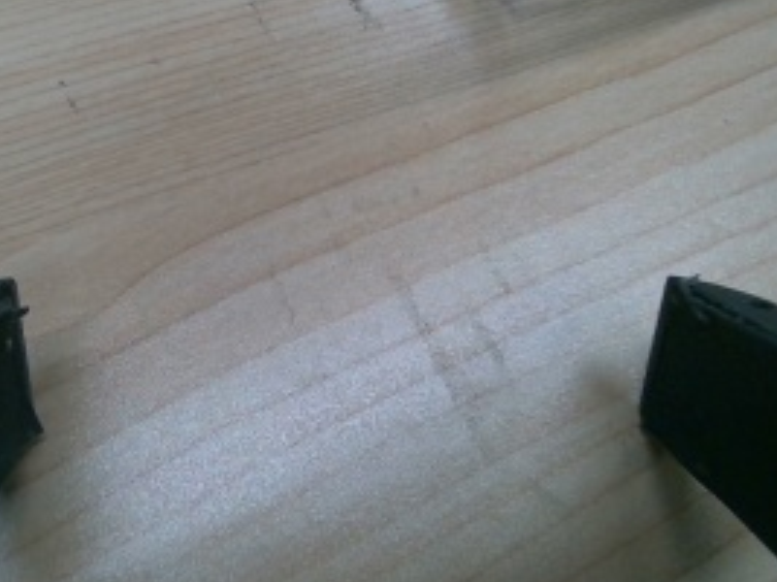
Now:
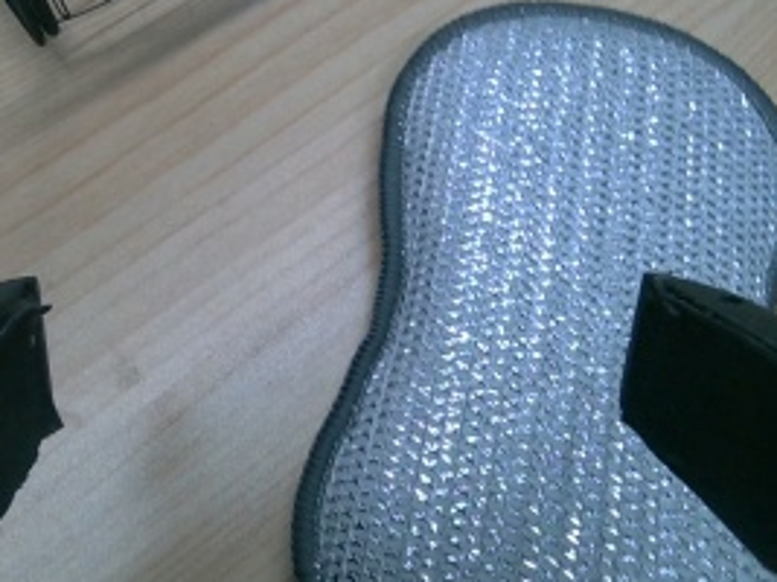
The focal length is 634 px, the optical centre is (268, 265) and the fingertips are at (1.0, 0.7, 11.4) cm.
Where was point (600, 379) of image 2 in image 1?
out of view
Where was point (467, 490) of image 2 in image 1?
out of view
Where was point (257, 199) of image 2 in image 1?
out of view
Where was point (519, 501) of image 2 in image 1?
out of view
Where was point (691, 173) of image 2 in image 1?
out of view
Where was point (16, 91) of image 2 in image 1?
[446, 29]
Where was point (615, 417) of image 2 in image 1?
out of view
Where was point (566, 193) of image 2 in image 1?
out of view
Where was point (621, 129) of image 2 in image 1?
out of view
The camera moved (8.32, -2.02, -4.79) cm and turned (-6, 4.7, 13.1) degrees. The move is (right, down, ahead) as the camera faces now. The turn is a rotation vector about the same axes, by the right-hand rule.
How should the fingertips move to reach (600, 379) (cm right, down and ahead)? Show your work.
In image 1: out of view, so can't triangulate
Depth by eye ~ 12.7 cm
Right of the camera = (x - centre x) * depth / focal length = (600 - 268) * 12.7 / 634 = 6.7 cm
Down from the camera = (y - centre y) * depth / focal length = (379 - 265) * 12.7 / 634 = 2.3 cm
From the fingertips = (right, down, depth) - fingertips = (6.7, 2.3, 12.7) - (1.0, 0.7, 11.4) = (5.7, 1.6, 1.3) cm
Is that point where the fingertips would close? no
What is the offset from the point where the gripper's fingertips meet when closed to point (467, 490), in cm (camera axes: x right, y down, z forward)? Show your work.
In image 1: out of view, so can't triangulate
Depth by eye ~ 12.1 cm
Right of the camera = (x - centre x) * depth / focal length = (467 - 268) * 12.1 / 634 = 3.8 cm
Down from the camera = (y - centre y) * depth / focal length = (490 - 265) * 12.1 / 634 = 4.3 cm
From the fingertips = (right, down, depth) - fingertips = (3.8, 4.3, 12.1) - (1.0, 0.7, 11.4) = (2.8, 3.6, 0.7) cm
Is that point where the fingertips would close? no
